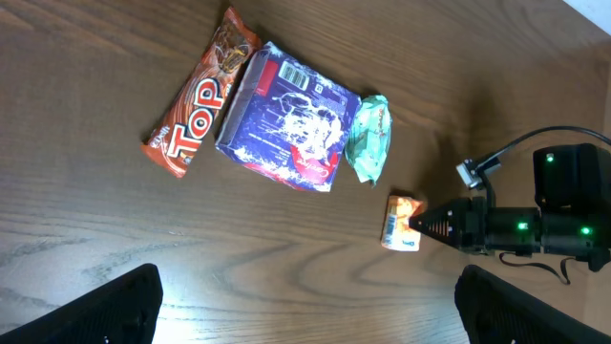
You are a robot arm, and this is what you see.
**Determine the physical width of the purple foil packet located at [287, 124]. Measure in cm. Tell me briefly.**
Probably around 12.7 centimetres.

**If you measured from the camera, would the green packet located at [368, 143] or the barcode located at [291, 75] be closer? Tell me briefly.**
The barcode is nearer the lens.

**What depth would a depth sensor at the camera report for the orange snack pack located at [170, 147] in cm? Tell me briefly.**
Depth: 30.2 centimetres.

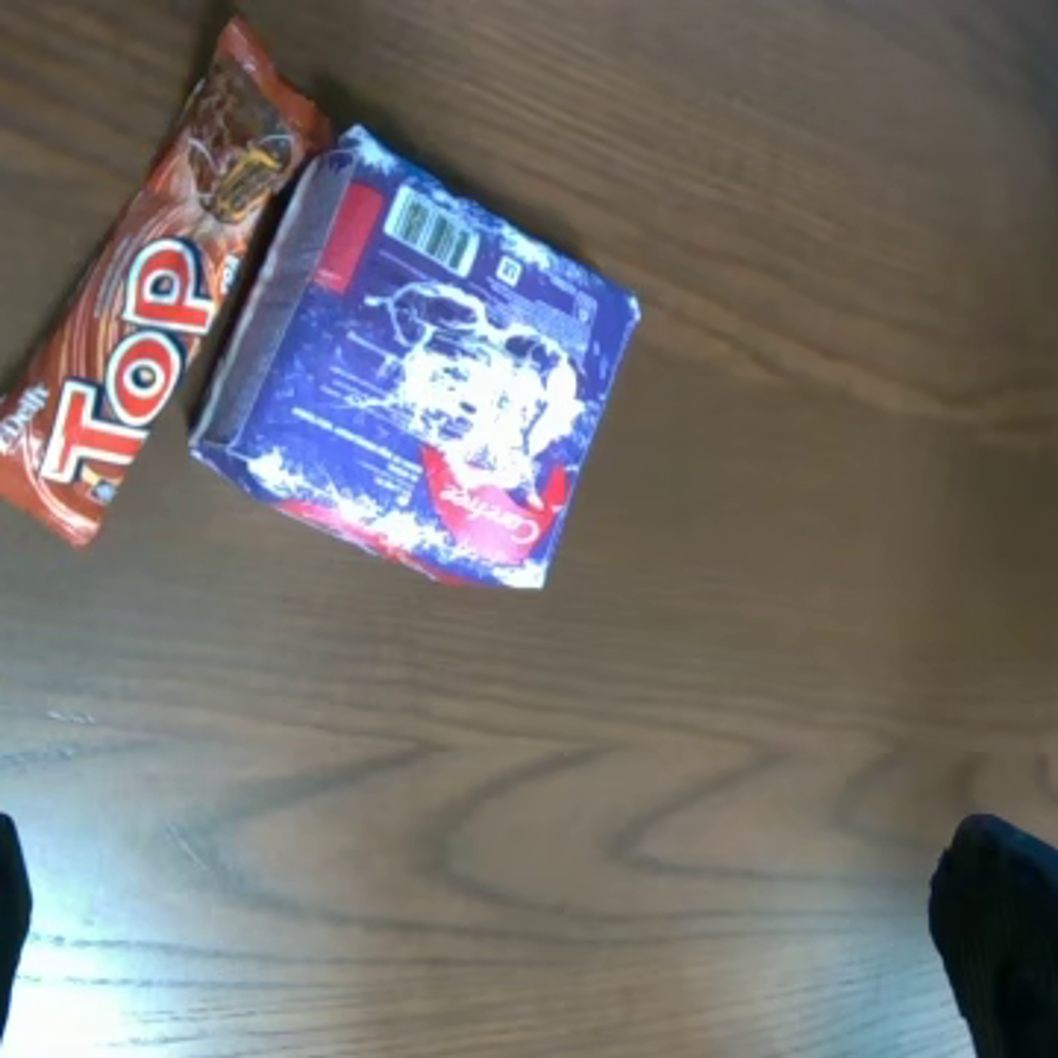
**Determine the physical width of the purple snack pack located at [421, 362]. Measure in cm. Tell me briefly.**
Probably around 12.8 centimetres.

**What depth would a depth sensor at the camera report for the purple snack pack located at [421, 362] in cm? Tell me briefly.**
Depth: 31.7 centimetres.

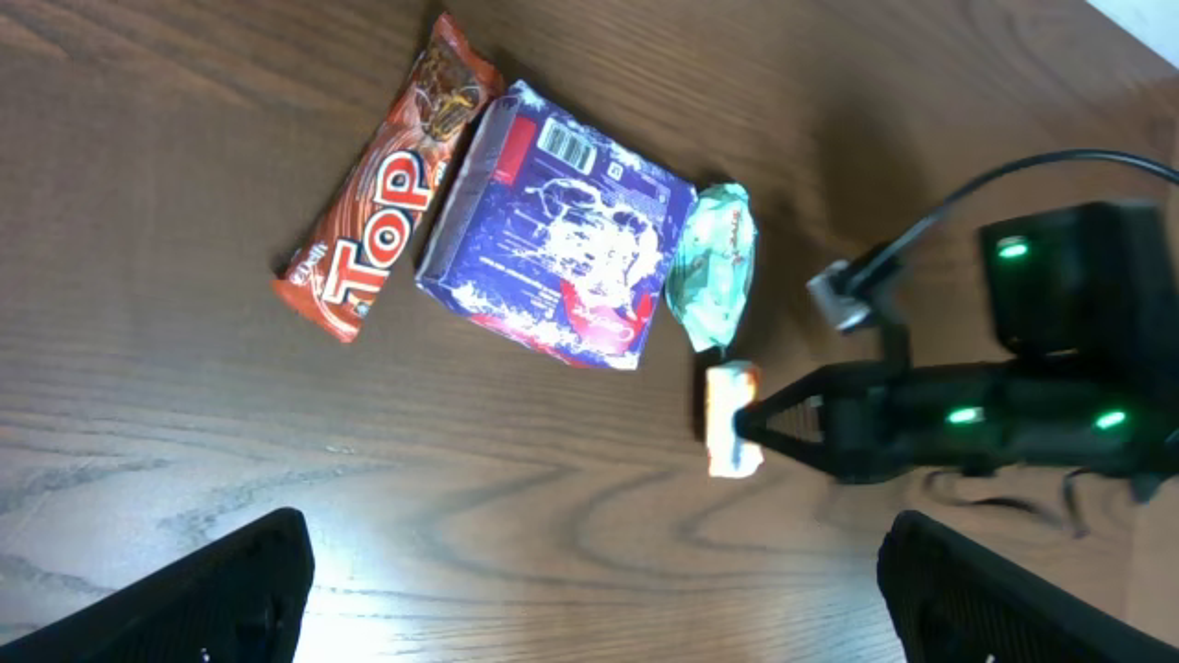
**What depth would a depth sensor at the camera report for the purple foil packet located at [559, 229] in cm? Tell me briefly.**
Depth: 31.7 centimetres.

